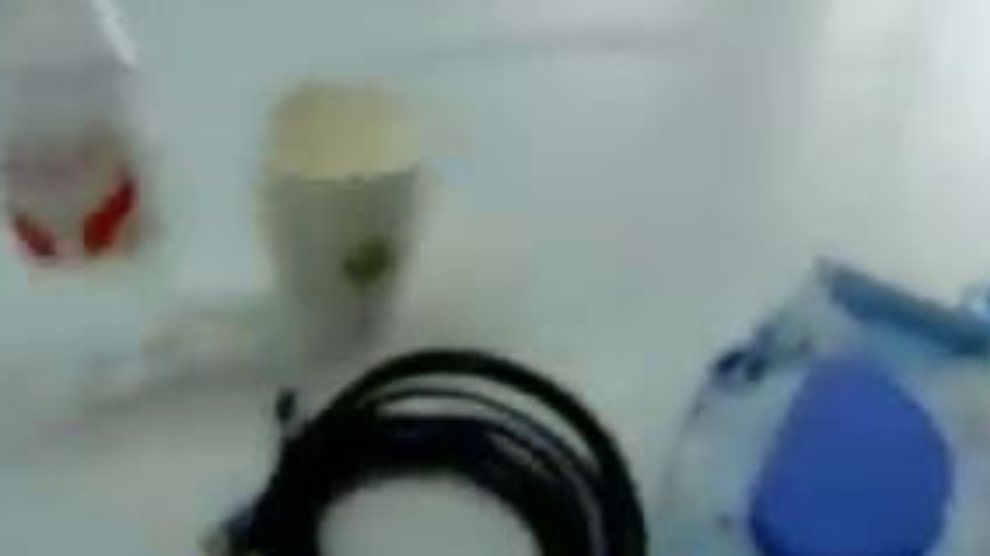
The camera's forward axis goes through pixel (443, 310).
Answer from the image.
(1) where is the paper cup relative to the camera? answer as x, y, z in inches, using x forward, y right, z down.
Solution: (9.9, -1.5, -1.8)
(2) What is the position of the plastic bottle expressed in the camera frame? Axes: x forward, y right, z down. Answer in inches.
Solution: (7.0, -4.2, -2.3)
